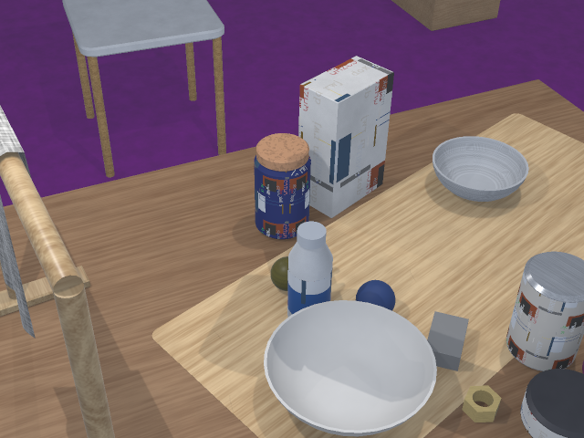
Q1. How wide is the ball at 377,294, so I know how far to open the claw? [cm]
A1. 3.9 cm.

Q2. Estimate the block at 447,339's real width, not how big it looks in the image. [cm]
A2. 3.7 cm.

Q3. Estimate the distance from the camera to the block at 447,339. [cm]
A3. 85.4 cm.

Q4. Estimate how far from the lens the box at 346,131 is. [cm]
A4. 97.8 cm.

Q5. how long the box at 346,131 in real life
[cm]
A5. 20.0 cm.

